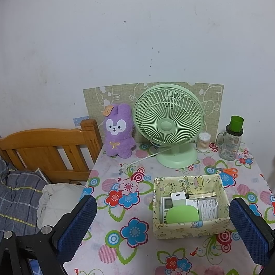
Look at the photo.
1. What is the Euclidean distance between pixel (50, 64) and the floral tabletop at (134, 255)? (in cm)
80.1cm.
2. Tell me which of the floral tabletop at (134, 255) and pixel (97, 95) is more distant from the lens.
Pixel (97, 95).
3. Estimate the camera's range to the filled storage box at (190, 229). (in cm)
31.6cm.
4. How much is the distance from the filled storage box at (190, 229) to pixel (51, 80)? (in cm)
79.7cm.
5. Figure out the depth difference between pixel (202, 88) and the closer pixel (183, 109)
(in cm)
17.5cm.
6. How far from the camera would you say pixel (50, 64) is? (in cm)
60.1cm.
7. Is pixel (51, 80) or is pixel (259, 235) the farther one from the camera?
Pixel (51, 80).
